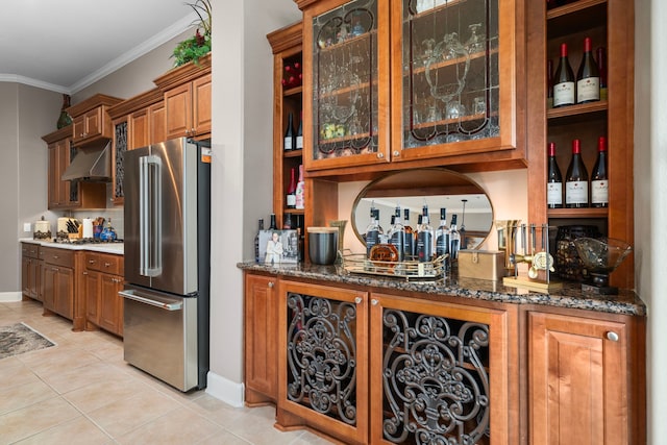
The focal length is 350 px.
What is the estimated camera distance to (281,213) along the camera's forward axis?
2559 mm

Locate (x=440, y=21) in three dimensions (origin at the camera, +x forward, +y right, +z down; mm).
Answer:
(1753, 533, -1004)

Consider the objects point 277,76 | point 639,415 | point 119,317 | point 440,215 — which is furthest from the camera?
point 119,317

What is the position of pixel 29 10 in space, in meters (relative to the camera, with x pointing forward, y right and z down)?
(3.69, -3.19, -2.22)

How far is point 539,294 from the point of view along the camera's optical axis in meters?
1.34

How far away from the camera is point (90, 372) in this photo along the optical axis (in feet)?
9.27

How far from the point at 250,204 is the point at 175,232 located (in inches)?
21.7

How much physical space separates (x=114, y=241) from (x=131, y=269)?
239 centimetres

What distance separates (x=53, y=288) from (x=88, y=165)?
1.60m

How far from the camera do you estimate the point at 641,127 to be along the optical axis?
126 cm

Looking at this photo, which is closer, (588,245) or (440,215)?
(588,245)

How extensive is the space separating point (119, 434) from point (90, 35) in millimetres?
4437

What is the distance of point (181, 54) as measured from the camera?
3.14 metres

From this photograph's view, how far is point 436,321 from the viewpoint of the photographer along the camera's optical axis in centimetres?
152

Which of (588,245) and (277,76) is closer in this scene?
(588,245)

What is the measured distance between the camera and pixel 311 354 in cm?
194

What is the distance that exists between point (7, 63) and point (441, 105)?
6272 millimetres

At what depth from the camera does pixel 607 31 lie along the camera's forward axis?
152 cm

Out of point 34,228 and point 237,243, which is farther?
point 34,228

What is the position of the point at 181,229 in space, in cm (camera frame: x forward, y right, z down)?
(236, -102, 5)

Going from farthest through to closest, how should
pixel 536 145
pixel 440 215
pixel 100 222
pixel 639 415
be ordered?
pixel 100 222 > pixel 440 215 > pixel 536 145 > pixel 639 415

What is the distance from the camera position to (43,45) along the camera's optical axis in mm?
4449

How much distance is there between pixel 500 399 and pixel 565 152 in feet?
3.93
